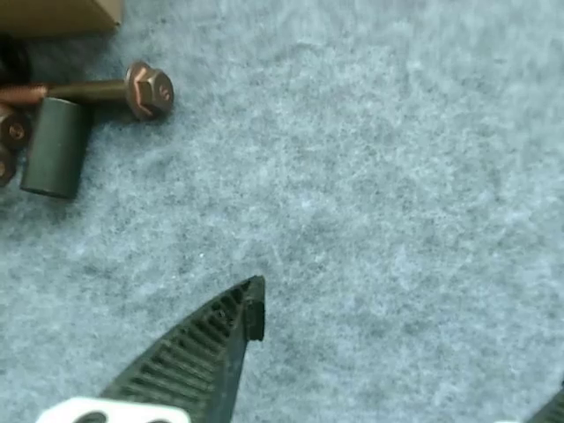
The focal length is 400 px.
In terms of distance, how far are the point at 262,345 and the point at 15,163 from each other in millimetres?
116

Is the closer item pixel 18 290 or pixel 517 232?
pixel 517 232

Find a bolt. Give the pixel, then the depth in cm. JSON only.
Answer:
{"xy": [107, 91], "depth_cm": 14.4}

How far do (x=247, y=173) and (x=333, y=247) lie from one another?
4.1 cm

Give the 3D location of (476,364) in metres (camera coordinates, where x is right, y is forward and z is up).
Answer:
(0.058, 0.126, -0.048)

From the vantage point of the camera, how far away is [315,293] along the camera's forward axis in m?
0.135

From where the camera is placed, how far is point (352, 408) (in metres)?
0.129

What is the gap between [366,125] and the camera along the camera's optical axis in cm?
14.0

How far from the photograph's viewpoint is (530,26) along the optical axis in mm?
137

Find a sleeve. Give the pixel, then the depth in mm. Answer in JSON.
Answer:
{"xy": [55, 145], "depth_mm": 142}

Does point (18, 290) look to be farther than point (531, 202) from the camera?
Yes

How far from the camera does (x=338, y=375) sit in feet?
0.429

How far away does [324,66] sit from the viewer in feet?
0.477

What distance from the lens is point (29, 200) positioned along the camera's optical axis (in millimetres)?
155

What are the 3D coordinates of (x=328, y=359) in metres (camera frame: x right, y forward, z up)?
(0.012, 0.132, -0.049)

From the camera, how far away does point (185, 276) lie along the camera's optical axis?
0.467 ft

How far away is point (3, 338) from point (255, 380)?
9.8cm

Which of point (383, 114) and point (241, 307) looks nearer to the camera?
point (241, 307)
